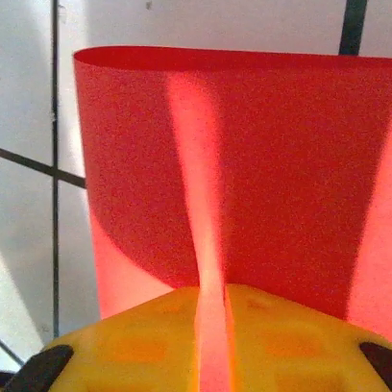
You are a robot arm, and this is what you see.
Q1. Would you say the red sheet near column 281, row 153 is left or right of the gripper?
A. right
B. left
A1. A

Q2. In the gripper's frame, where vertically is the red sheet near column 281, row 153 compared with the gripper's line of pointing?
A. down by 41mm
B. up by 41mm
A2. B

